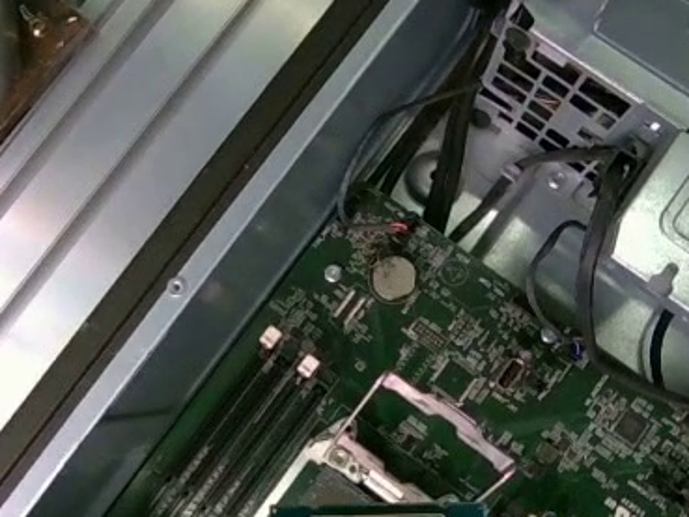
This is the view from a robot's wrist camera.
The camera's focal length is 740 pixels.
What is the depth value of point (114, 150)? 37.5 centimetres.
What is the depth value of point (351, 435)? 32.4 centimetres.
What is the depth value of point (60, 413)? 18.4 centimetres.
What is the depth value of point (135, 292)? 18.8 centimetres.
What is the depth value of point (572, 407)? 32.7 centimetres.
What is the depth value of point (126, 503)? 32.4 centimetres.
